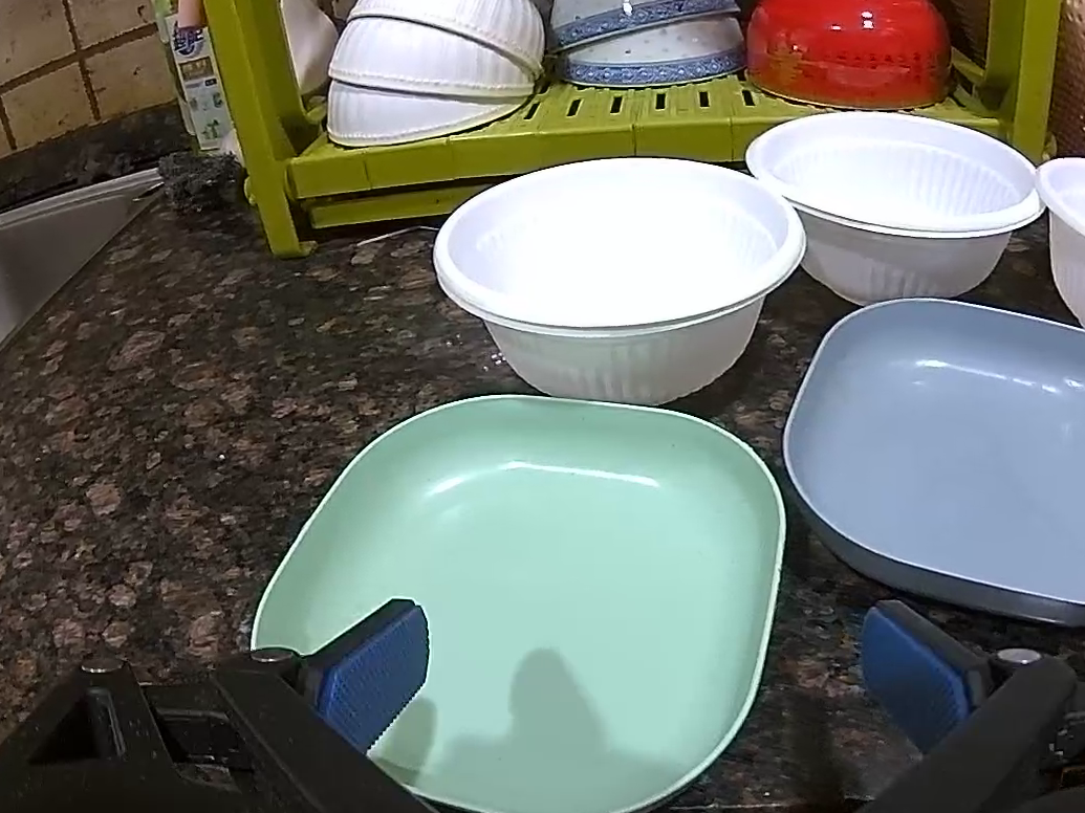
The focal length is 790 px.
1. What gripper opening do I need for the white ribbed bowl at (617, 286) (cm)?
10.8
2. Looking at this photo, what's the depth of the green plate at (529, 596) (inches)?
8.5
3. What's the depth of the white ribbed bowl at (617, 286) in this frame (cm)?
30.9
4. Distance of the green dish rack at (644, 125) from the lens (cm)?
36.7
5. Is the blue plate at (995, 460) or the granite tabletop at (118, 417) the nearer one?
blue plate
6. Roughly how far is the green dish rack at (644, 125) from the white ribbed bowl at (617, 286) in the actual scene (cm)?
11.0
